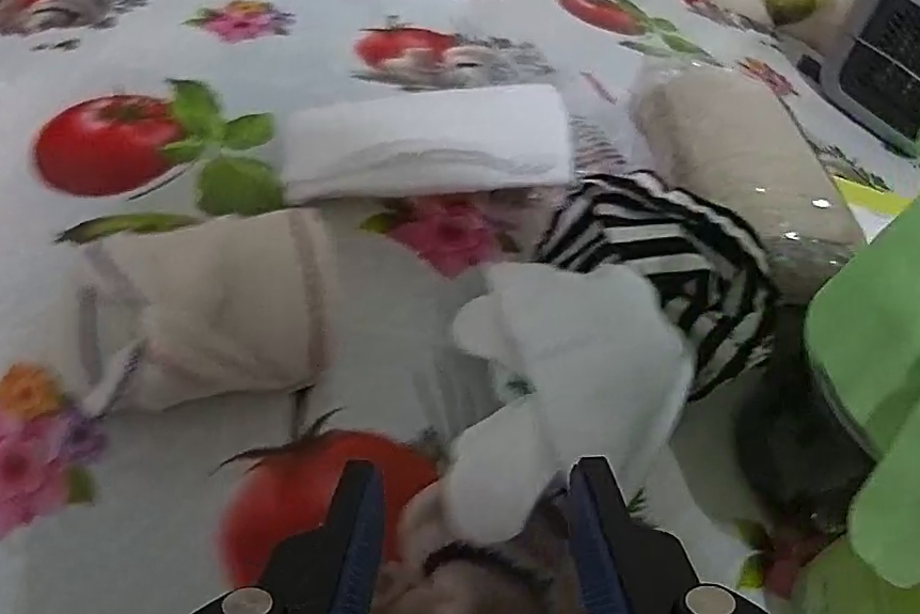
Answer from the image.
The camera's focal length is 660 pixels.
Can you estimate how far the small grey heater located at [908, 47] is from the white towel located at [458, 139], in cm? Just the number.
41.6

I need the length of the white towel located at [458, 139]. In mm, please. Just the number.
102

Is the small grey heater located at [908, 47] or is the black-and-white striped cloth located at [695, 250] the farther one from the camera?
small grey heater

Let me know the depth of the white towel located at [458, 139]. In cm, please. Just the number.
21.6

